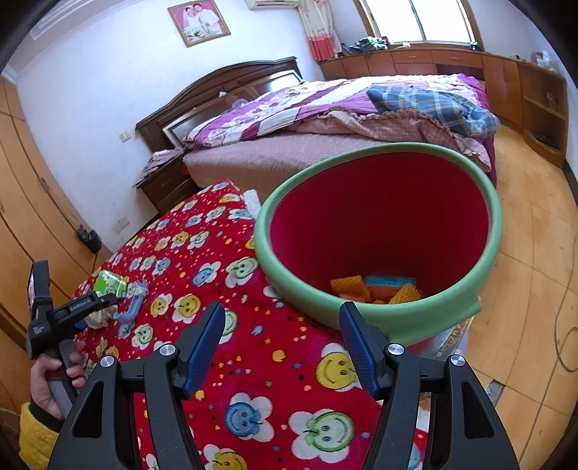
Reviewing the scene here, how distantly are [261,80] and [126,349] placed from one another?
2741 millimetres

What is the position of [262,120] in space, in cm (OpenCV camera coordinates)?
(-11.6, -68.7, 107.1)

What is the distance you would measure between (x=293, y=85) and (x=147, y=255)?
9.118 ft

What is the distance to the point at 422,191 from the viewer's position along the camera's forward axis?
24.5 centimetres

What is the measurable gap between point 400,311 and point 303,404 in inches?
3.21

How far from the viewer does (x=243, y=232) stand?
0.27 meters

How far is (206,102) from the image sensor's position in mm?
1778

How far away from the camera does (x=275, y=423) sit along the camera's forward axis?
4.24 inches

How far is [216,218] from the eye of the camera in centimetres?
32.5

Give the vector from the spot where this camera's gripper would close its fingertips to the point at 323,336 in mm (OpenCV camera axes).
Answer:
(26, 25, 14)

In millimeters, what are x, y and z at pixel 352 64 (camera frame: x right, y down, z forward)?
(912, -2443, 2138)

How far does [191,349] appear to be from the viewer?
0.246 ft

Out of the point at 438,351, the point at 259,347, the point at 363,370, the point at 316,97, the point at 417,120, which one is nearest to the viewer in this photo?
the point at 363,370

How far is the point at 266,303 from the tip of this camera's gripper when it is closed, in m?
0.05

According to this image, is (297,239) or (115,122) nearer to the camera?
(297,239)

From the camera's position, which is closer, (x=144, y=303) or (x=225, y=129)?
(x=144, y=303)

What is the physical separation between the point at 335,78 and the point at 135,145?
2.75 metres

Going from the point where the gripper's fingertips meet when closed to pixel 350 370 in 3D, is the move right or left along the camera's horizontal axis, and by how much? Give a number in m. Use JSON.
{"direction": "right", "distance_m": 0.041}

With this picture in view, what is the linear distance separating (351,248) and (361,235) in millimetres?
26

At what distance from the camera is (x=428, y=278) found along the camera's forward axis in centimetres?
29.4

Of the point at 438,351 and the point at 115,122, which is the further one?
the point at 115,122

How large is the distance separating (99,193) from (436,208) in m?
2.30

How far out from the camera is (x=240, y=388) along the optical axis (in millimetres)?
133

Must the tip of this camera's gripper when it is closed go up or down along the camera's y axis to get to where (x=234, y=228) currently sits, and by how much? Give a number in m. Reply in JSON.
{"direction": "up", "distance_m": 0.061}

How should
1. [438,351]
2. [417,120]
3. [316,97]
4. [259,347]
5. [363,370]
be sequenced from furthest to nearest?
[316,97] > [417,120] > [438,351] > [259,347] > [363,370]

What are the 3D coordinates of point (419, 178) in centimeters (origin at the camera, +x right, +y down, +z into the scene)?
(17.4, -8.8, 24.0)

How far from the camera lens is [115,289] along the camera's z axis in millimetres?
282
